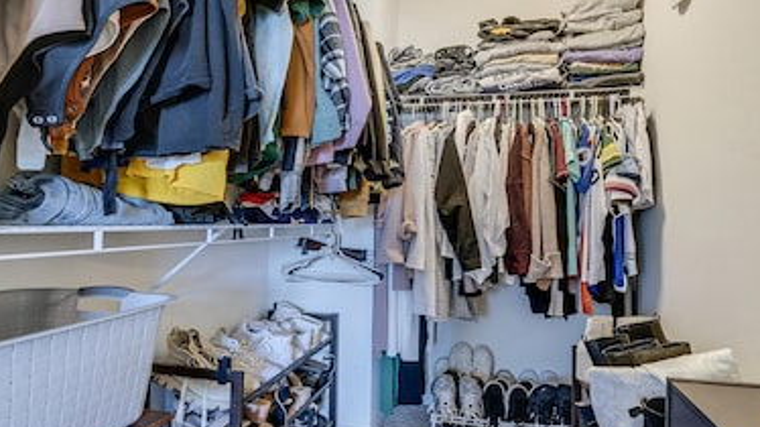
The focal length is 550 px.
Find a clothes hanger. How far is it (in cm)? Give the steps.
Position in the image: (332, 265)
Edges: (283, 265), (383, 275)
Apparent size = √((383 − 283)² + (275 − 265)²) = 100 px
Actual size ≈ 44.7 cm
Depth = focal length × actual size ÷ apparent size = 550 × 44.7 ÷ 100 = 245.8 cm
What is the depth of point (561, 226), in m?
2.301
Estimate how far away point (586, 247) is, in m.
2.210
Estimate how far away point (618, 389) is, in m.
1.450
